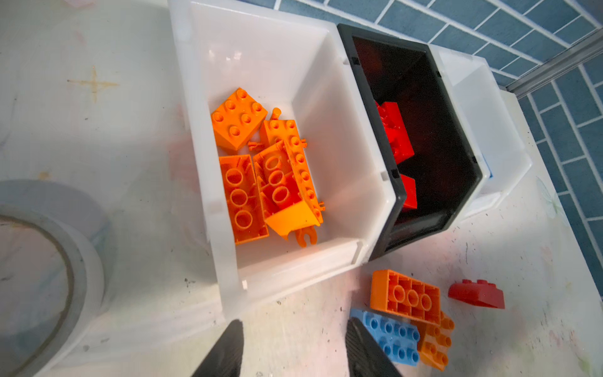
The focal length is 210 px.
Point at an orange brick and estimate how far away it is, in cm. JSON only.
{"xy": [250, 228], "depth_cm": 16.5}
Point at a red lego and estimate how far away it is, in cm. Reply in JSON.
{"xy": [480, 293], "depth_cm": 23.1}
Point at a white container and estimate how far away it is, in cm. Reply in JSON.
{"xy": [273, 52], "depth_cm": 16.7}
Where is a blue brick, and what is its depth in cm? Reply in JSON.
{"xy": [394, 334], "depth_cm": 18.9}
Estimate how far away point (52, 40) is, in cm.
16.2
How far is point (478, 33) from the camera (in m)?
0.37
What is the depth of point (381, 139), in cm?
15.6
